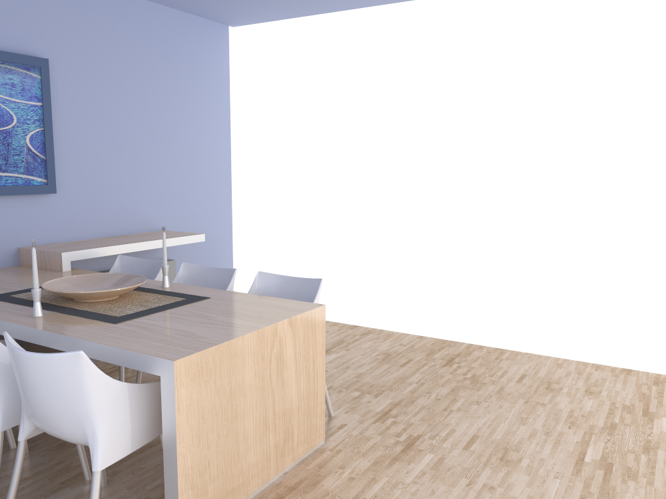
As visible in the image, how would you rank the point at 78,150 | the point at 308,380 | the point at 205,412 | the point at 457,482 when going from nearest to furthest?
the point at 205,412 → the point at 457,482 → the point at 308,380 → the point at 78,150

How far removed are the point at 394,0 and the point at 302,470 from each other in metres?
3.64

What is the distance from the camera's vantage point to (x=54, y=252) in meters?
3.76

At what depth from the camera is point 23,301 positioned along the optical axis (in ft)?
9.56

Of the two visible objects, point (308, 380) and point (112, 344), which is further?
point (308, 380)

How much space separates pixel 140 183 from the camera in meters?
4.80

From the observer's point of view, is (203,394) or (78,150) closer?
(203,394)

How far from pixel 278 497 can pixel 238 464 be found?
258 mm

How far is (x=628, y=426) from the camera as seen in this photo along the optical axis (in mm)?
3199

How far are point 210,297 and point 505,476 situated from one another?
64.9 inches

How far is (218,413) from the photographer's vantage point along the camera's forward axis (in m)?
2.26

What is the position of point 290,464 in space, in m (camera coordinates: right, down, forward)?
(-0.20, 1.00, 2.73)

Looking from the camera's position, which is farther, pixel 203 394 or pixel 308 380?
pixel 308 380

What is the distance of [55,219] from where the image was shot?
417 centimetres

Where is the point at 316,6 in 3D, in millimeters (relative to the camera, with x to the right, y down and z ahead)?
(-140, -2005, 4884)

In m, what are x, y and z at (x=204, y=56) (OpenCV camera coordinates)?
(-1.15, -1.74, 5.32)

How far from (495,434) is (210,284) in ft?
6.10

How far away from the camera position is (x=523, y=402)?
11.6 feet

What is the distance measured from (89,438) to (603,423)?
104 inches

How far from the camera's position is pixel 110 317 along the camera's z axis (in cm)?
261

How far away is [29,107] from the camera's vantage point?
153 inches

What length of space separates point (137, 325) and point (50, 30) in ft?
8.63

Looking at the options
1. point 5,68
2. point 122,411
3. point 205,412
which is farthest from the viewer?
point 5,68
